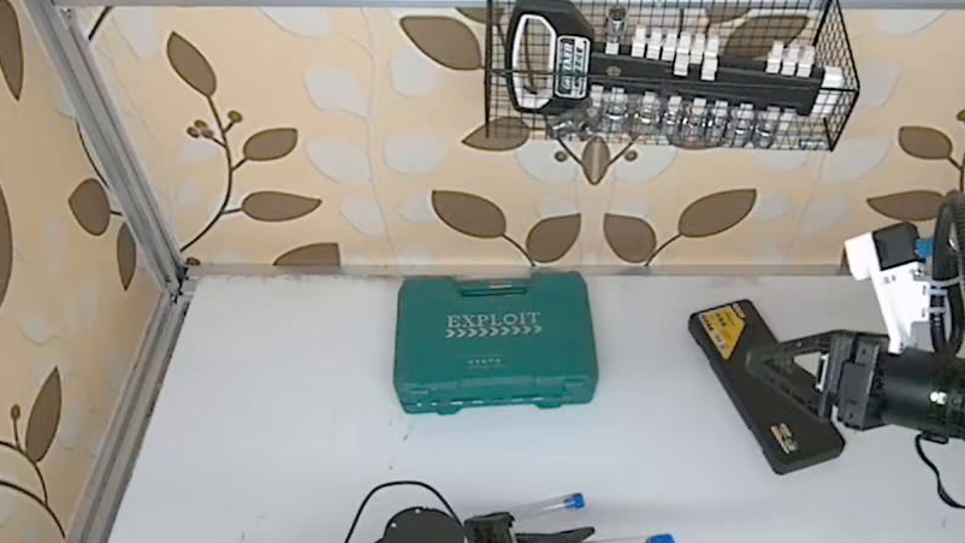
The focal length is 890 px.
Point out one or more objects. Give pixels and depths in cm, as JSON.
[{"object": "green plastic tool case", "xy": [466, 340], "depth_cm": 108.9}, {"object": "black socket holder rail", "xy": [552, 64], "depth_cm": 86.3}, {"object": "aluminium frame post", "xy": [92, 69], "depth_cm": 102.0}]
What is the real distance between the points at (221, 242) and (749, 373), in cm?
84.4
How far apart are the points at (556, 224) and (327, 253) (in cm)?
32.5
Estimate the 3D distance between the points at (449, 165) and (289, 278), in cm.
28.4
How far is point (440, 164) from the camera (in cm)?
112.7
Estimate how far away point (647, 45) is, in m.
0.837
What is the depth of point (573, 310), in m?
1.152
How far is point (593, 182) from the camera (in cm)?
115.8
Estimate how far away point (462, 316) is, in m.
1.107
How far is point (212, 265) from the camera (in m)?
1.268
